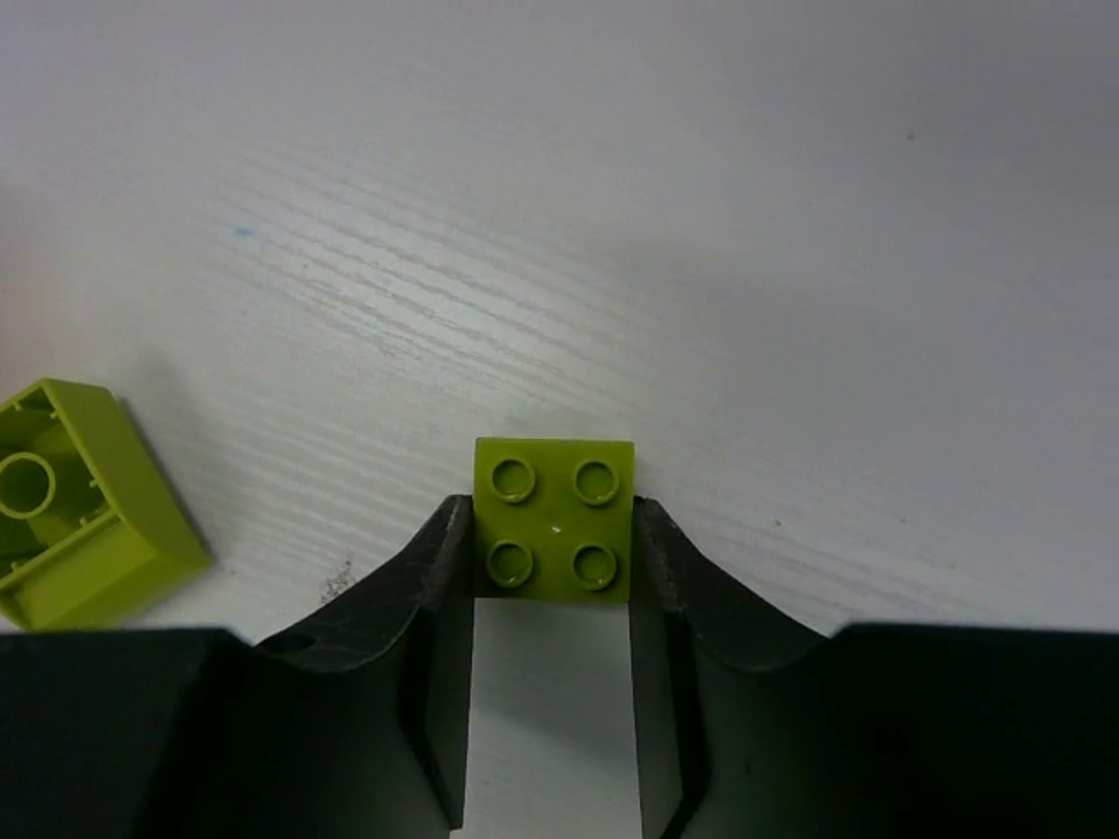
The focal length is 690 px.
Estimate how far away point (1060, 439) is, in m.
0.150
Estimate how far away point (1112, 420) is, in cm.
15.0
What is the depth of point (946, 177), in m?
0.155
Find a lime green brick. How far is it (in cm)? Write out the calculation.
Location: (553, 499)
Endpoints: (551, 598), (554, 441)
Apparent size = √((554 − 551)² + (598 − 441)²) = 157 px
Physical size ≈ 3.1 cm
Depth = focal length × physical size ÷ apparent size = 690 × 3.1 ÷ 157 = 13.6 cm
